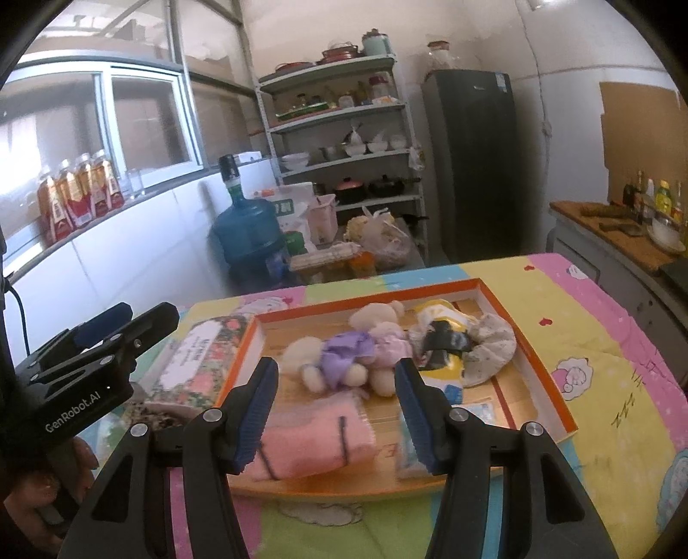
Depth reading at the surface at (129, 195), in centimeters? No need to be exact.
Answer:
54 centimeters.
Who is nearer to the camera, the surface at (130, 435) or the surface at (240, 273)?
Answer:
The surface at (130, 435).
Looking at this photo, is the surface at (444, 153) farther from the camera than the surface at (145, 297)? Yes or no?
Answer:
Yes.
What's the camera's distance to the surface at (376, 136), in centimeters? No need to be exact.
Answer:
161 centimeters.
